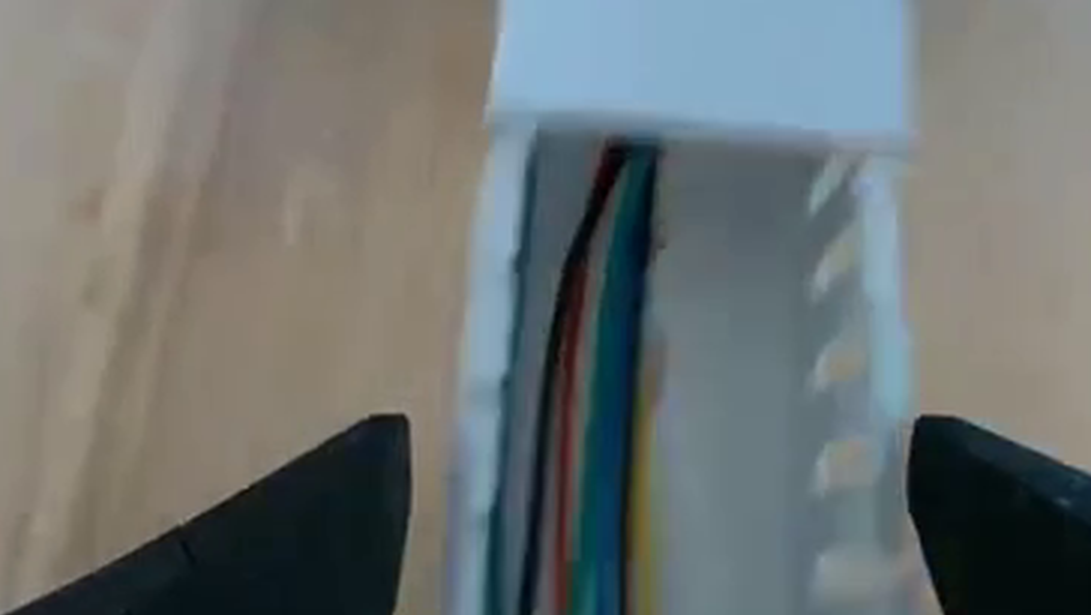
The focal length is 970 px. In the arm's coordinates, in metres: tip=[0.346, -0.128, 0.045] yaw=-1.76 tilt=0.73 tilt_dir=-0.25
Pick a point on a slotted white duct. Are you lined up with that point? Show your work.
Slotted white duct: at (693, 466)
Going straight down, the gripper lands at: (590, 534)
Gap right in the picture ≈ 0.016 m
Gap up in the picture ≈ 0.010 m
Picture right, in the arm's axes = (cos(yaw), sin(yaw)) = (cos(-1.76), sin(-1.76)) = (-0.188, -0.982)
Picture up, in the arm's axes = (-sin(yaw), cos(yaw)) = (0.982, -0.188)
Move = gap right × picture right + gap up × picture up = 0.016 × (-0.188, -0.982) + 0.010 × (0.982, -0.188) = (0.007, -0.018) m
Goal = tip + move = (0.346, -0.128) + (0.007, -0.018) = (0.353, -0.146) m
Length of the move = √(0.007² + (-0.018)²) = 0.019 m
Lined up (within 0.02 m)? 0.019 < 0.02, so yes
